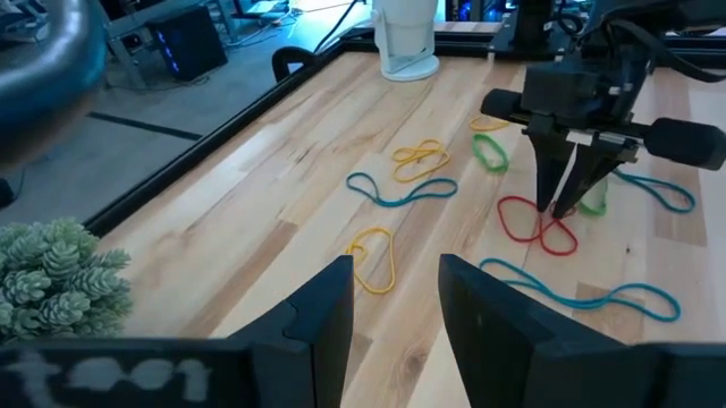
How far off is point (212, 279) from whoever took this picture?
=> 36.2 cm
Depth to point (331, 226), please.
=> 39.4 cm
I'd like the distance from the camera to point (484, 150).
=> 45.2 cm
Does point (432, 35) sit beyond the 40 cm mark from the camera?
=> yes
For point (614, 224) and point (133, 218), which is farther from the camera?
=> point (133, 218)
